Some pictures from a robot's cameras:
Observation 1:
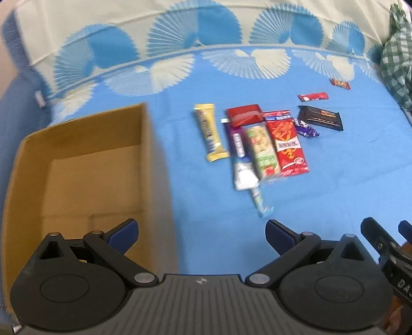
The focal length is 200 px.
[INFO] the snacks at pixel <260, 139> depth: 35.4 cm
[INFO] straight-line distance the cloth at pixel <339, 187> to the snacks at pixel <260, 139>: 19.1 cm
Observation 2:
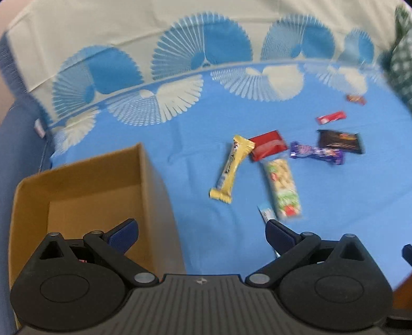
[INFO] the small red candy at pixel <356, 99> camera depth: 42.6 cm
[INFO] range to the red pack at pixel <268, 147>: 36.0 cm
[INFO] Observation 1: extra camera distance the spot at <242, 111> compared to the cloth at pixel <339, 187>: 7.8 cm
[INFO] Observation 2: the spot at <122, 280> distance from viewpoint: 5.8 cm
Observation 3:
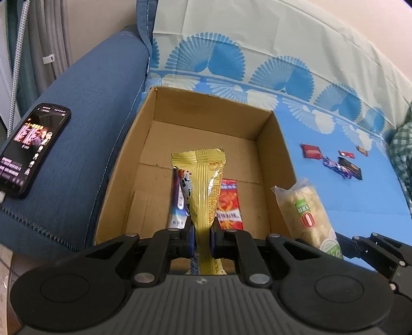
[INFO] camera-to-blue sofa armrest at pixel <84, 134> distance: 26.2 cm
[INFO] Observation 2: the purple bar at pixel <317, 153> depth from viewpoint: 34.2 cm
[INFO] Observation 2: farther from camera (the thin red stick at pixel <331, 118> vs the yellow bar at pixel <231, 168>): the thin red stick
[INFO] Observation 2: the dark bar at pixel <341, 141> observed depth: 35.4 cm
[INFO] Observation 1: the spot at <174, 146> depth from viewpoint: 38.5 cm
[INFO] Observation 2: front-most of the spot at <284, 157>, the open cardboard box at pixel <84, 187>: the open cardboard box at pixel <84, 187>
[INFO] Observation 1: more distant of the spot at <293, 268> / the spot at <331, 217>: the spot at <331, 217>
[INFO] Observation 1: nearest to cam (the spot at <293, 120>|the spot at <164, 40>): the spot at <293, 120>
